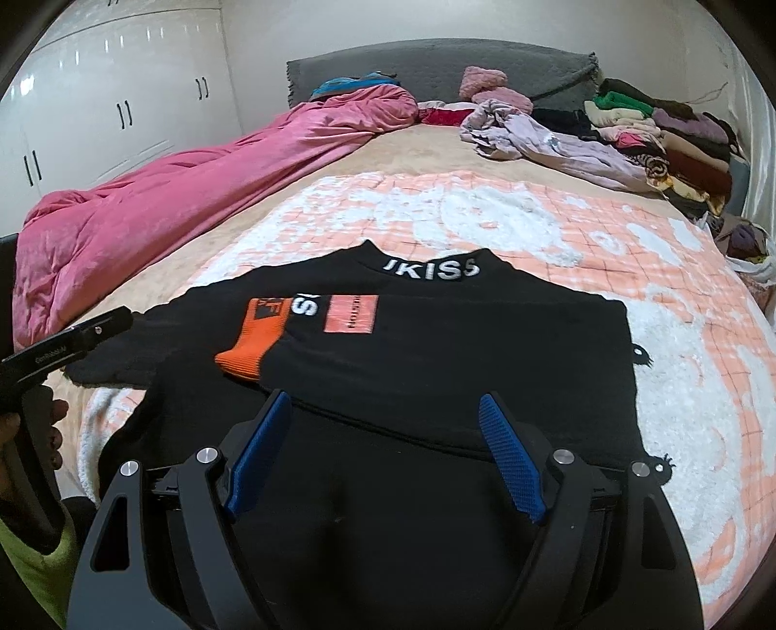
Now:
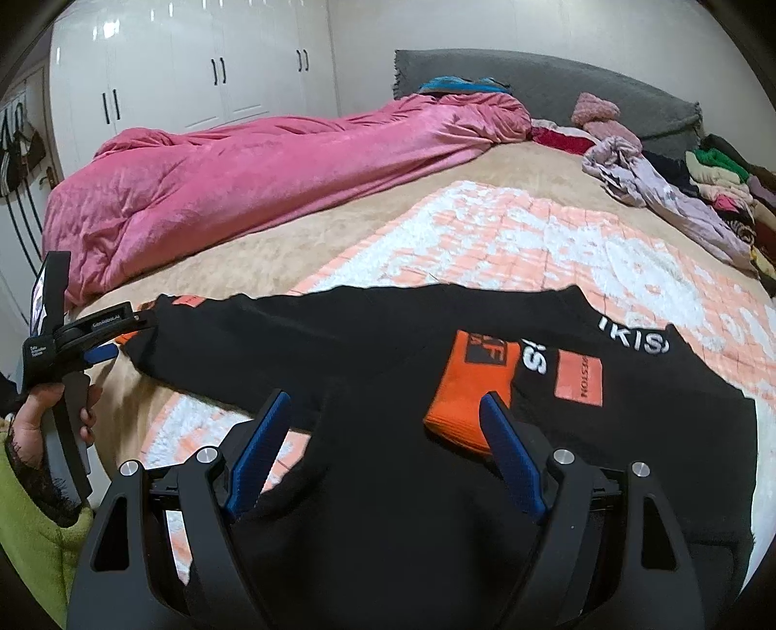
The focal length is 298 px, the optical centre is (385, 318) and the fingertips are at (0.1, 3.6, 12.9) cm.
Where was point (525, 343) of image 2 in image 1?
[298, 296]
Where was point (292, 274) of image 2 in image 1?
[170, 289]
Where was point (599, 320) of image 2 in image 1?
[386, 263]
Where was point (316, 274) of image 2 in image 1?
[184, 285]
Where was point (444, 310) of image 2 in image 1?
[250, 287]
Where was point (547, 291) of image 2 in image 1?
[337, 251]
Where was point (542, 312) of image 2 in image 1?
[326, 269]
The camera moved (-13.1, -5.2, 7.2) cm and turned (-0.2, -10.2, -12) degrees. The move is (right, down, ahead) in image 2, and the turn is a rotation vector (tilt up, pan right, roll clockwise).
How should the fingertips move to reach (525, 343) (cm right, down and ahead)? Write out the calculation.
Match in image 1: (298, 296)
Lens distortion: too large to triangulate
Depth by eye ~ 20.7 cm
Right of the camera ~ 10.6 cm
Down from the camera ~ 1.9 cm
Offset = (right, down, depth) - fingertips = (10.6, 1.9, 20.7) - (0.1, 3.6, 12.9) = (10.5, -1.7, 7.8) cm
Between the fingers? no
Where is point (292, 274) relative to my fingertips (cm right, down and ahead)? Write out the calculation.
Match in image 1: (170, 289)
Lens distortion: too large to triangulate
Depth by eye ~ 34.6 cm
Right of the camera ~ -11.3 cm
Down from the camera ~ -5.4 cm
Offset = (right, down, depth) - fingertips = (-11.3, -5.4, 34.6) - (0.1, 3.6, 12.9) = (-11.4, -9.0, 21.7) cm
Between the fingers? no
